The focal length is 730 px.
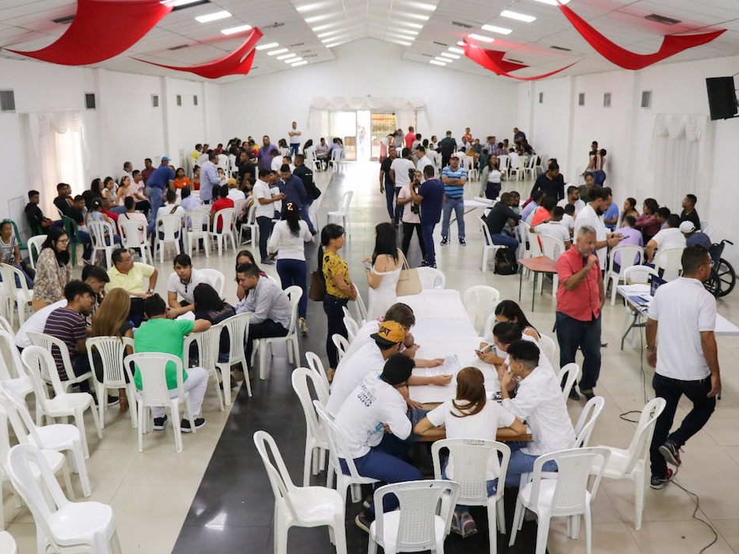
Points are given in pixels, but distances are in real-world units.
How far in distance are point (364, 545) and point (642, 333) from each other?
13.8 feet

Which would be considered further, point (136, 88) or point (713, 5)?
point (136, 88)

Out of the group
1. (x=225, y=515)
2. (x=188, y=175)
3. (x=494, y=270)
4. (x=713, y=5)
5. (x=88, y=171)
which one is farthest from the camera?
(x=188, y=175)

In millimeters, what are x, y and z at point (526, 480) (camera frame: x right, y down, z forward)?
(815, 1058, 3795)

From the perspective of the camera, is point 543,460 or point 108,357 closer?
point 543,460

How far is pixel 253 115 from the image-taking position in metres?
26.2

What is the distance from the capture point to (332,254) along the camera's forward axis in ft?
19.3

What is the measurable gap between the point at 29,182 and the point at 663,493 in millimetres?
10089

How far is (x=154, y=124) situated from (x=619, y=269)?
12732 millimetres

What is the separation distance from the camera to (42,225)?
10.4 meters

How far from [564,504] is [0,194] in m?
9.20

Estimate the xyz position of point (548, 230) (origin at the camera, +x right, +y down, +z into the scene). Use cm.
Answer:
(208, -54, 850)

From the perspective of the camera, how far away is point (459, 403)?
3.60 m

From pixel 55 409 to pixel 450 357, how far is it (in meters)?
2.59

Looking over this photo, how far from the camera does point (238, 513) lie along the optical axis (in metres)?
4.21

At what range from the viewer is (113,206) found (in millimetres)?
11827

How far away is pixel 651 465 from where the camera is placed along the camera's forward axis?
4.50 meters

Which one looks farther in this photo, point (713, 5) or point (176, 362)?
point (713, 5)

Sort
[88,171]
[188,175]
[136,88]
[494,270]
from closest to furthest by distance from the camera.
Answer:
[494,270], [88,171], [136,88], [188,175]

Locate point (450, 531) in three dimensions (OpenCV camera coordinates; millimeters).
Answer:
(440, 1379, 3950)

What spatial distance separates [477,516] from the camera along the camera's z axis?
4115 millimetres

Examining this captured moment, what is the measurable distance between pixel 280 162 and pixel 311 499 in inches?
597

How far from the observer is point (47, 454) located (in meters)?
4.03
